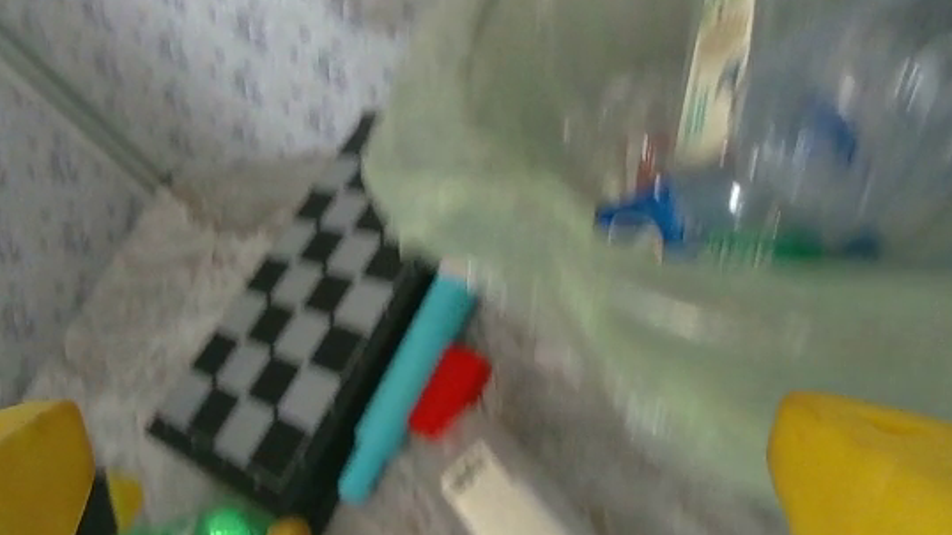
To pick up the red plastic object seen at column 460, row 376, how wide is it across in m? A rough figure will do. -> around 0.03 metres
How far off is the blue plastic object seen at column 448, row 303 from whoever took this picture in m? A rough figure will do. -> around 0.51 metres
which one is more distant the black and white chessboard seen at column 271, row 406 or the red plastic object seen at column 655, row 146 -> the black and white chessboard
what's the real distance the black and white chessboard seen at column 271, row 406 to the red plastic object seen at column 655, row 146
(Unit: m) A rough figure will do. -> around 0.36 metres
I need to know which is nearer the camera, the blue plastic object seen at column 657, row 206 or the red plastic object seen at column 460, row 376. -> the blue plastic object
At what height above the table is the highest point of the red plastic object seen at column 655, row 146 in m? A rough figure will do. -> around 0.22 metres
